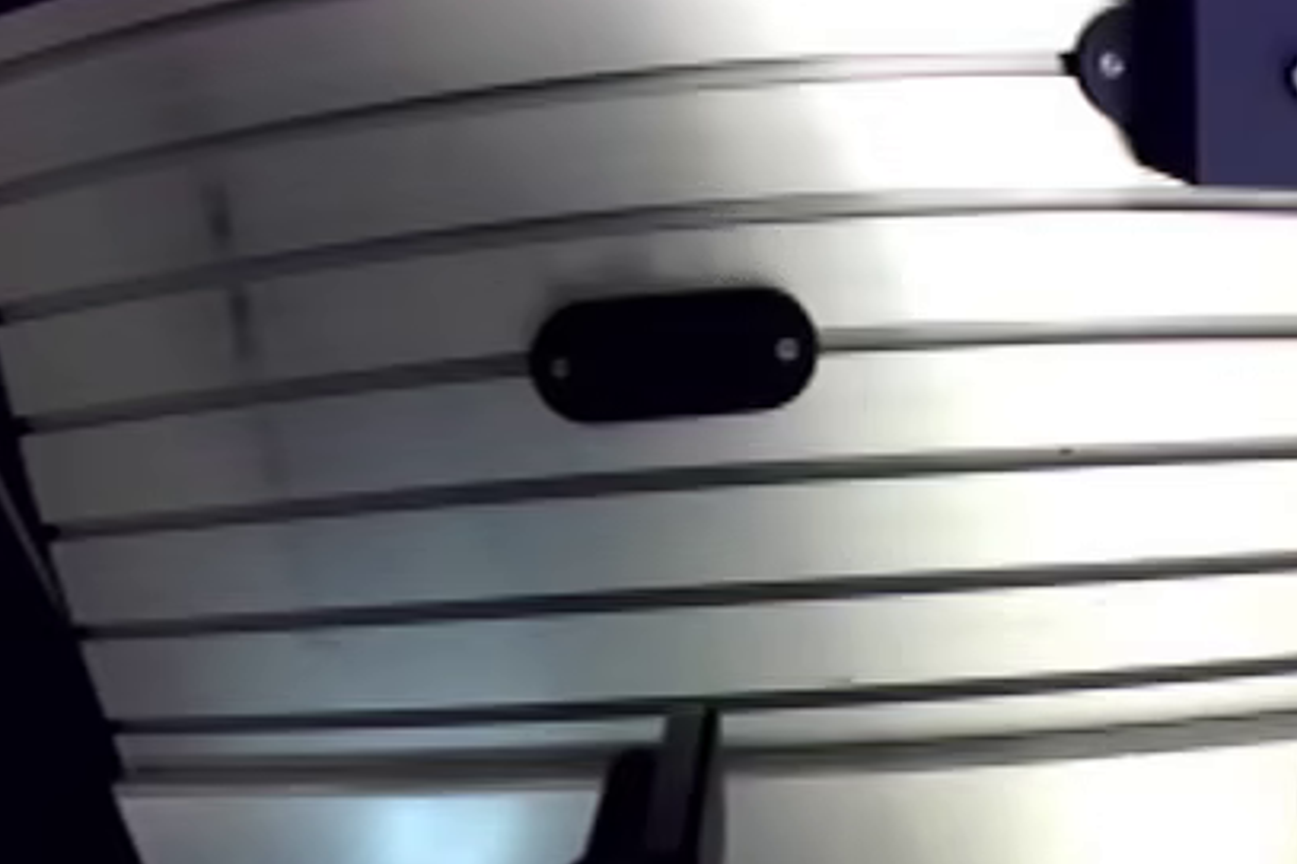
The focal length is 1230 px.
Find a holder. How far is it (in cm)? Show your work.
Position in the image: (670, 355)
Edge pixels: (527, 367), (816, 343)
Size in pixels = sqrt((816 - 527)^2 + (367 - 343)^2) = 290 px
True size: about 10.5 cm
Depth = focal length * true size / size in pixels = 1230 * 10.5 / 290 = 44.5 cm
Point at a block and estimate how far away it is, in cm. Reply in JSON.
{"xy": [1269, 78], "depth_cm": 33.4}
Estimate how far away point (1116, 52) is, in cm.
38.6
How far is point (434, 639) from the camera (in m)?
0.491
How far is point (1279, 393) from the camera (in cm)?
45.1
